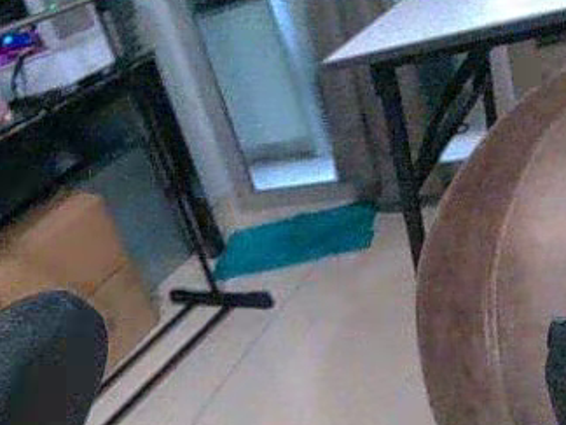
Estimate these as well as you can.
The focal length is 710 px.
Between the spot at (474, 37) and the spot at (540, 236), which is nearer the lens? The spot at (540, 236)
distance camera the spot at (495, 203) 66.1 cm
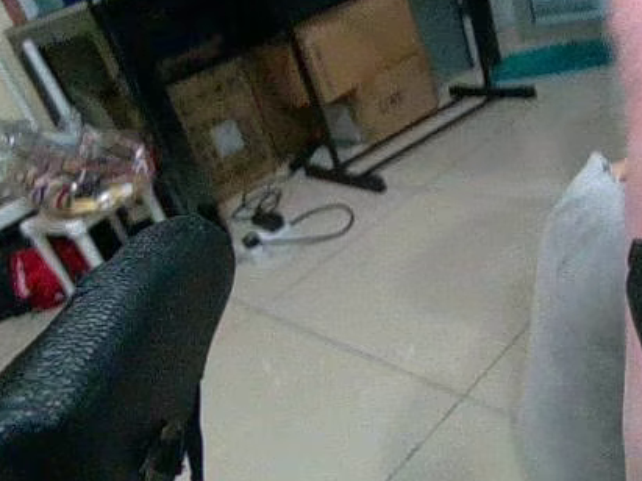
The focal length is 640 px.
Between the spot at (53, 169) and the spot at (378, 469), which is nearer the lens? The spot at (378, 469)
distance camera the spot at (405, 395) 99.5 cm
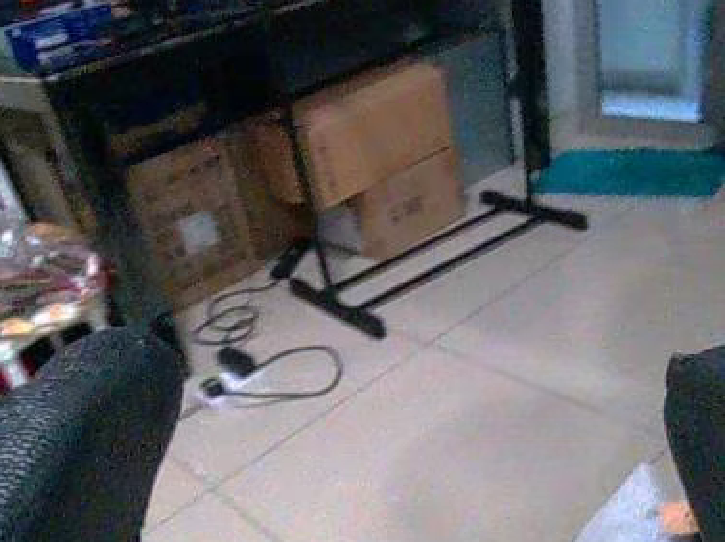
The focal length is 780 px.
Between the spot at (75, 485) and the spot at (114, 336), which is nearer the lens? The spot at (75, 485)
distance camera the spot at (8, 313) 144.8 cm
